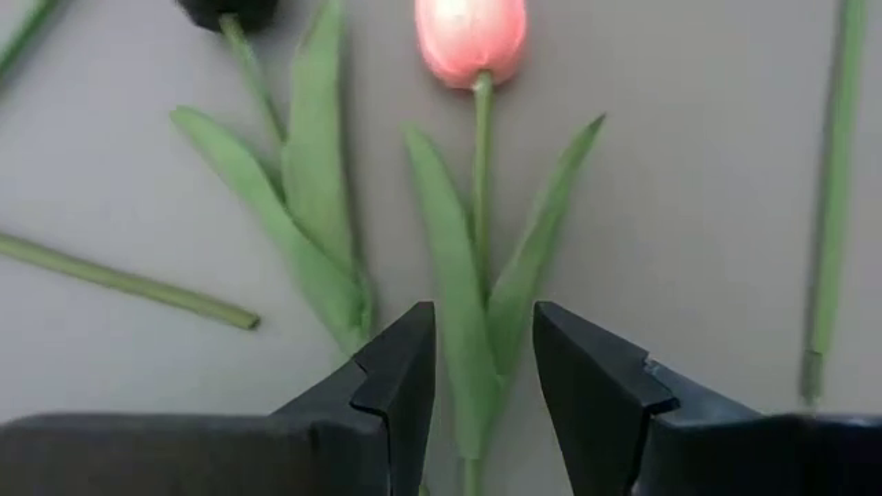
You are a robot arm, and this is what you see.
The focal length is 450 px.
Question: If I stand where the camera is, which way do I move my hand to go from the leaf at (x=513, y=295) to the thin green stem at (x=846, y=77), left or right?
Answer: right

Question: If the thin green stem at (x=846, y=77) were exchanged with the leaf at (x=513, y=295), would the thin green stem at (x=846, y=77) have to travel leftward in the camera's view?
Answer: yes

